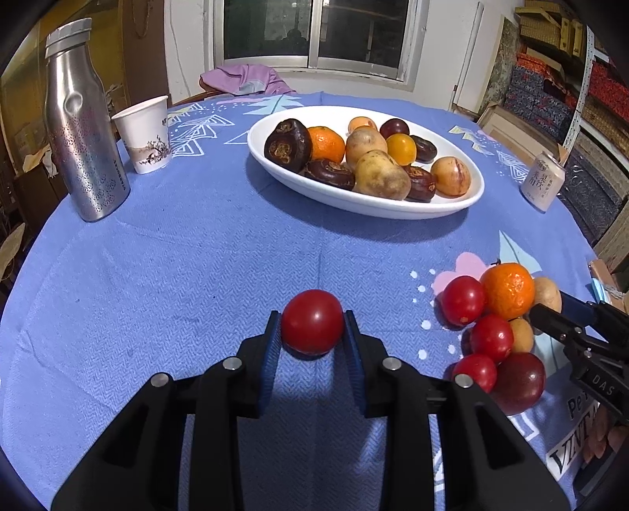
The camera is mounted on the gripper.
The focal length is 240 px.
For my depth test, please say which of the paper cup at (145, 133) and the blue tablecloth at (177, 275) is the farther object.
paper cup
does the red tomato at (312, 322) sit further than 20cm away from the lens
No
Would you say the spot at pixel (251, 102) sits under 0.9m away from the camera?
Yes
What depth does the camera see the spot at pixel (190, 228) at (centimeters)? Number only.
17.3
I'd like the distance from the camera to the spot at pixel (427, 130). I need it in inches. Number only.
10.9
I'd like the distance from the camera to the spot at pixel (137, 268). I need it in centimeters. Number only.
14.4
